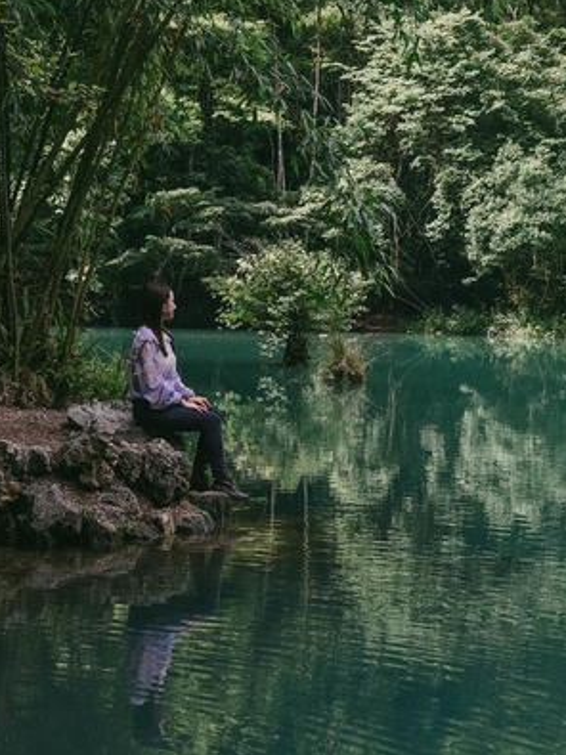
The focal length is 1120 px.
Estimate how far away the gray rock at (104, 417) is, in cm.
593.4
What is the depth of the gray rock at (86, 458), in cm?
523.0
